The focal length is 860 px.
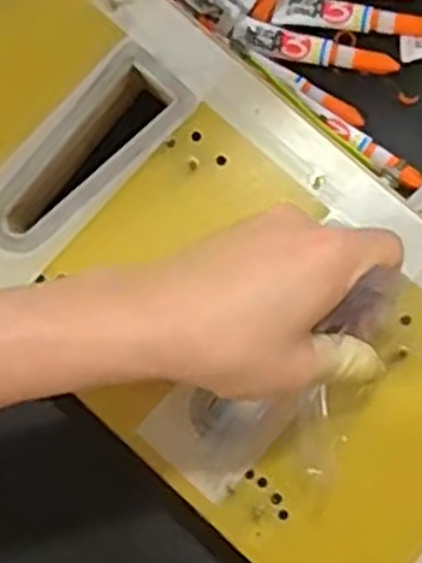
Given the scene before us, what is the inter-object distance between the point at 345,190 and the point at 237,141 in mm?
56

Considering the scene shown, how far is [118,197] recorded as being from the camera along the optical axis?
1.313ft

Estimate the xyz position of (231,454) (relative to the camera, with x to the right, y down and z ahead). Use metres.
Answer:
(0.010, 0.076, 0.382)

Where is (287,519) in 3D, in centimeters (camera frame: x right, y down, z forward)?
(3.4, 10.4, 37.9)

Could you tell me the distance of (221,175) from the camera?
1.309 ft

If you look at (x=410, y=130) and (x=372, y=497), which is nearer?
(x=372, y=497)

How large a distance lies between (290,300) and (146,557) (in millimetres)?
181

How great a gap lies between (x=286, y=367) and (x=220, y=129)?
138 millimetres

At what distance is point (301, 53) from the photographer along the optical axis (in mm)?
429

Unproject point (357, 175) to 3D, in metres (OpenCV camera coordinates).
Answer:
(0.069, -0.050, 0.395)

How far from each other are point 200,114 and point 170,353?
0.482 ft

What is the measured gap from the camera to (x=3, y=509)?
428 mm

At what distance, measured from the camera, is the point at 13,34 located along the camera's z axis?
41.5 cm

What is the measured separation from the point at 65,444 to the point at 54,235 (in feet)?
0.338

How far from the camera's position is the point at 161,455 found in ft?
1.260

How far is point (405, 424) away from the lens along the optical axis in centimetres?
38.1

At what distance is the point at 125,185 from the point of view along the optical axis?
0.401 metres

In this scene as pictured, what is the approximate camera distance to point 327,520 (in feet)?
1.241

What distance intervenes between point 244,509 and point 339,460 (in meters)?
0.047
